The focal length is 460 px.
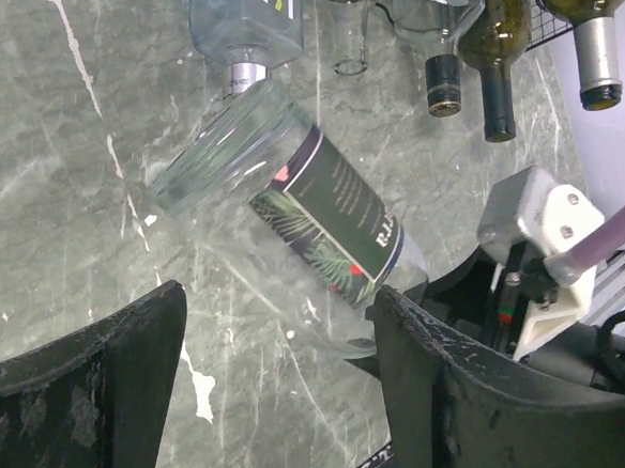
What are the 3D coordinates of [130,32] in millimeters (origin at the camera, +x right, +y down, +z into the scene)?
(-130, -143, 322)

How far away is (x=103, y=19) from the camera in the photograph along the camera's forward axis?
1.024ft

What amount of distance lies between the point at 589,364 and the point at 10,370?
0.250m

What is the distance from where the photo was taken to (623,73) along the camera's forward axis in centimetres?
63.0

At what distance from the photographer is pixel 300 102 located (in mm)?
397

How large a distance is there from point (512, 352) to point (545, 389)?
0.164m

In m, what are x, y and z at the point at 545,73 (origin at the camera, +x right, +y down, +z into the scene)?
(0.311, -0.216, 0.625)

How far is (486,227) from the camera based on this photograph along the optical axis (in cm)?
20.3

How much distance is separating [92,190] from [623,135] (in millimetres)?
689

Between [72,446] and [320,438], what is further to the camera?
[320,438]

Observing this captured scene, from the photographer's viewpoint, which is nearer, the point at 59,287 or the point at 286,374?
the point at 59,287

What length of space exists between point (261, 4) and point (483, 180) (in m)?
0.338

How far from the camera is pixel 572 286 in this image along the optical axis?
0.616 ft

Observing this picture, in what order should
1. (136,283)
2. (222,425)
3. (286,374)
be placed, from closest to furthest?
1. (136,283)
2. (222,425)
3. (286,374)

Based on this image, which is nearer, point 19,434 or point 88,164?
point 19,434

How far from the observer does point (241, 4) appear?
0.282 metres

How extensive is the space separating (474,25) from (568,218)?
0.338 m

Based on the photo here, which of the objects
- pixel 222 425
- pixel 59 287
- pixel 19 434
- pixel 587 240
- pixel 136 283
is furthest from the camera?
pixel 222 425

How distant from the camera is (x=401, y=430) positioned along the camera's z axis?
11.0cm

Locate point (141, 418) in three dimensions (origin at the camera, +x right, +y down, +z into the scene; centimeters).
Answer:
(-4.0, 4.3, 10.5)

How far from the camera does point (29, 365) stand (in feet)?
0.253

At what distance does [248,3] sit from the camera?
28.4 centimetres

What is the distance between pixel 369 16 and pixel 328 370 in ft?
1.107
